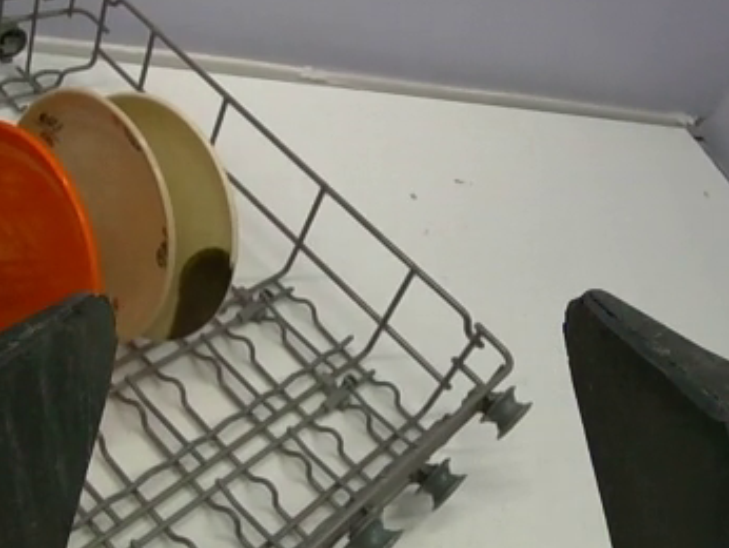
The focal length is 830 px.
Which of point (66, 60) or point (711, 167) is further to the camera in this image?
point (711, 167)

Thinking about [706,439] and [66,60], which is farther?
[66,60]

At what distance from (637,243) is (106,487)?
0.548 meters

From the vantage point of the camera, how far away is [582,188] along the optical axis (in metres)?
0.825

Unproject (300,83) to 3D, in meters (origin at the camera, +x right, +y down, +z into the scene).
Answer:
(-0.063, -0.188, 0.801)

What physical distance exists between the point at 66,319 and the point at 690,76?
0.992m

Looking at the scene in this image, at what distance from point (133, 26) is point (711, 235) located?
0.608 meters

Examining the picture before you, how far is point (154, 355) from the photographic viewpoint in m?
0.519

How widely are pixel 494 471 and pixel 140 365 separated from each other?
0.239m

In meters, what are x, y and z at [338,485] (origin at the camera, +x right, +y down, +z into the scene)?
(-0.016, 0.125, 0.499)

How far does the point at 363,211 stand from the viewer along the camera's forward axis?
681 millimetres

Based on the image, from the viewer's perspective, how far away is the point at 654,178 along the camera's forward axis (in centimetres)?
88.9

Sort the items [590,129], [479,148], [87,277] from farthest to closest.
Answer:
[590,129] > [479,148] > [87,277]

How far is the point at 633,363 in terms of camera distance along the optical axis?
0.115 m

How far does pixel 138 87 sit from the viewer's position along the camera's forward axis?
0.625 meters

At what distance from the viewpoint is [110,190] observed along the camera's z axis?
1.503 feet

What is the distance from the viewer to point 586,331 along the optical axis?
0.140 meters

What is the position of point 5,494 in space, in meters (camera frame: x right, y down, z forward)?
(-0.047, 0.028, 0.109)

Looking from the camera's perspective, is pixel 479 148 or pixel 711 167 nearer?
pixel 479 148

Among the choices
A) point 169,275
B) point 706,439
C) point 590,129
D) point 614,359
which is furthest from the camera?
point 590,129

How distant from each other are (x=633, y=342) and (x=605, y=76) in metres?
0.896

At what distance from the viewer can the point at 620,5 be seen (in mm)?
860

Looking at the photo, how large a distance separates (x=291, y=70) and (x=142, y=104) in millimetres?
360
